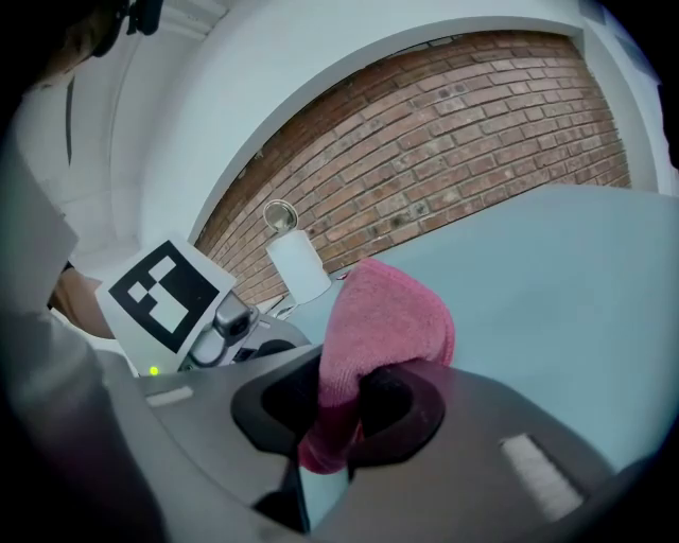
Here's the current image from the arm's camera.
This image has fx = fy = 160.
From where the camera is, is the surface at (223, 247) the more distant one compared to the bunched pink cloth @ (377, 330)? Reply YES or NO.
YES

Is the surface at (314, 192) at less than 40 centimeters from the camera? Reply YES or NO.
NO

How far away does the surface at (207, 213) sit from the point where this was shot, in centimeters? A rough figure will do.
Close to 79 centimeters.

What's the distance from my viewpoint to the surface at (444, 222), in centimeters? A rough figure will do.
Estimated at 49 centimeters.

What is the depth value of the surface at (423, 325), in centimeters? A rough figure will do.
Around 8 centimeters.

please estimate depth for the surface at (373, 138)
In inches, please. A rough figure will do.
It's about 18 inches away.

